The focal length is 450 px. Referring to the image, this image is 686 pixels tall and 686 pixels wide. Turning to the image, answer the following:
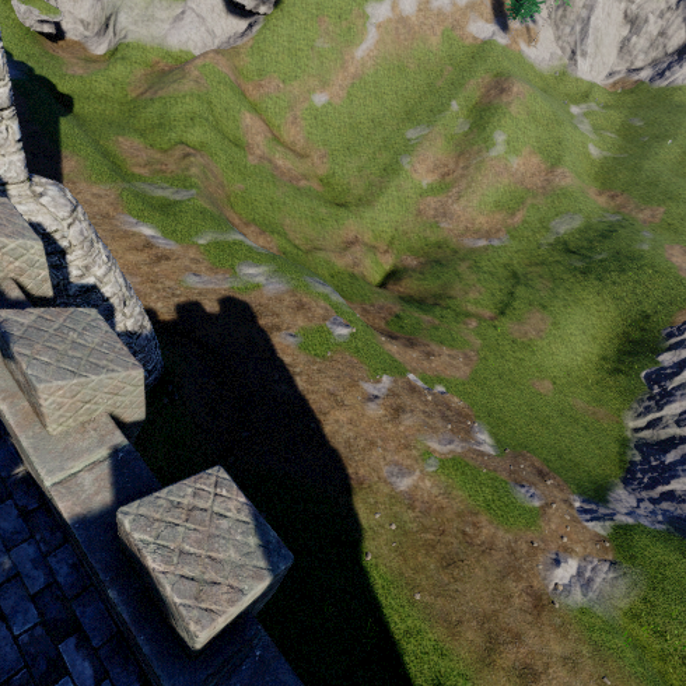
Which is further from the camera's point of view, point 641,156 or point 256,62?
point 641,156

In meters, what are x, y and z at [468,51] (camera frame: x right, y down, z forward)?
(15.44, -36.42, 55.85)

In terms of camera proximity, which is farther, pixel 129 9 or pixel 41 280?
pixel 129 9

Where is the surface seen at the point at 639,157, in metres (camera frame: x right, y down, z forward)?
(34.53, -21.84, 53.94)

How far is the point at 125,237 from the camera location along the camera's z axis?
2676cm

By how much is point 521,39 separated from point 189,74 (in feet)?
147

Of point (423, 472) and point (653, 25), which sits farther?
point (653, 25)

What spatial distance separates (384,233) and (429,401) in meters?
24.0

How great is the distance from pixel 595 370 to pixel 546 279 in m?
9.73

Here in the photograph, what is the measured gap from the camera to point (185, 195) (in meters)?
32.4

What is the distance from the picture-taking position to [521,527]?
21286 millimetres

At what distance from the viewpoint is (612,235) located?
4471 cm

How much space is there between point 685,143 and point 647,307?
29473 mm

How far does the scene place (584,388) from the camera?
116 feet

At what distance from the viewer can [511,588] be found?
18.8m

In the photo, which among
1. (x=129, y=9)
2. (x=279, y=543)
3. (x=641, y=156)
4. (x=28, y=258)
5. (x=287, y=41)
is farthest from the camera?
(x=641, y=156)

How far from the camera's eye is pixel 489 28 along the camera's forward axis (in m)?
57.0

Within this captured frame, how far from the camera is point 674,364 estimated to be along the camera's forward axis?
116 ft

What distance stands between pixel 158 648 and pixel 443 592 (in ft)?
53.1

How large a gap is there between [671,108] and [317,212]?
49.5 metres

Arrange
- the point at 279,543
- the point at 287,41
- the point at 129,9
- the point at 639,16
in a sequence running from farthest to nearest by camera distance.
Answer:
the point at 639,16
the point at 287,41
the point at 129,9
the point at 279,543

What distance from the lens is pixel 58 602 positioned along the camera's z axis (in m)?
5.08

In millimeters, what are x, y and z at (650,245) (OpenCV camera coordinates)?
(28479, -9137, 43117)
